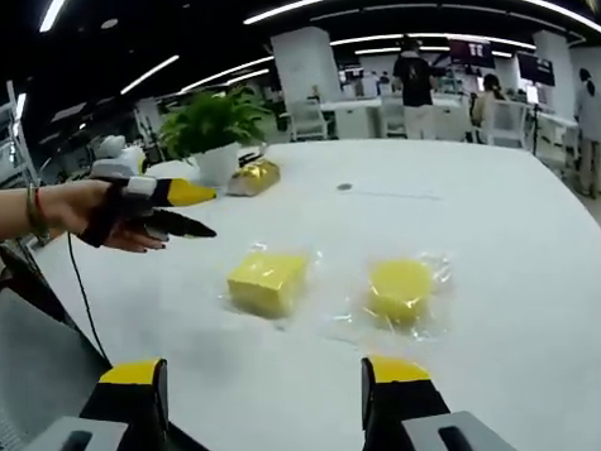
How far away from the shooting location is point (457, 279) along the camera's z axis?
317mm

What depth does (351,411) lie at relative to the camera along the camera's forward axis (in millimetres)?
197

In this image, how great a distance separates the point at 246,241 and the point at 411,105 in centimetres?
274.7

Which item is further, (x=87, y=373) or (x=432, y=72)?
(x=432, y=72)

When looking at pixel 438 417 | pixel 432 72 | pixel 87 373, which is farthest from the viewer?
pixel 432 72

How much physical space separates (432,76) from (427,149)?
2120mm

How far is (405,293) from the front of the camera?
0.274m

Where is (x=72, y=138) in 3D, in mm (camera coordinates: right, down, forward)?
(-4680, -2009, 3898)

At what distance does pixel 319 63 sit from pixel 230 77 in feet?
6.107

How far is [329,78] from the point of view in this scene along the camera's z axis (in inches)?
192.75

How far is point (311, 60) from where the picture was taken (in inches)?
186.54

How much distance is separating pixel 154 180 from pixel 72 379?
29.1 cm

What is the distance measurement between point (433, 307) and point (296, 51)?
5.748 meters

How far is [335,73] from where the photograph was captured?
4896mm

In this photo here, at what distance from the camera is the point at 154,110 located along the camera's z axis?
4808mm

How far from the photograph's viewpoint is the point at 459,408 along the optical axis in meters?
0.169

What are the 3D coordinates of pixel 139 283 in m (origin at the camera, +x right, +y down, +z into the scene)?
(-0.302, 0.108, 0.432)

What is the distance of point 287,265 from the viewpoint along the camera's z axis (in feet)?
1.133

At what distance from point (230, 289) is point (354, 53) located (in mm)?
6048

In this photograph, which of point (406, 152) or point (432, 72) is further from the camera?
point (432, 72)

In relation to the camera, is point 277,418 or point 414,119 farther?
point 414,119

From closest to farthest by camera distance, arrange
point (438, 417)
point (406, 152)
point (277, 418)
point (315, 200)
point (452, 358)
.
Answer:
point (438, 417) < point (277, 418) < point (452, 358) < point (315, 200) < point (406, 152)

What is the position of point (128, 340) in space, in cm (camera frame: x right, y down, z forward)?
(-24.7, 16.7, 30.3)
